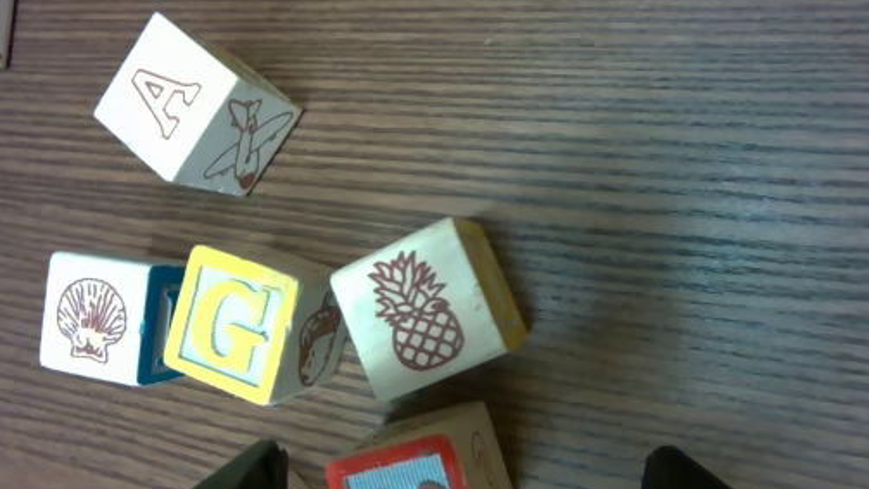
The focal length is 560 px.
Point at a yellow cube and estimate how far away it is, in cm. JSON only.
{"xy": [254, 341], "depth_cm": 12.6}
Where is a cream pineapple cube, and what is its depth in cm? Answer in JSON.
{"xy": [432, 317], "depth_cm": 11.6}
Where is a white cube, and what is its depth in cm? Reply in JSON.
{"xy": [190, 107], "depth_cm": 13.2}
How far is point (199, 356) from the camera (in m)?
0.129
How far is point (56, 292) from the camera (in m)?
0.139
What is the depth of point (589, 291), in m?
0.139
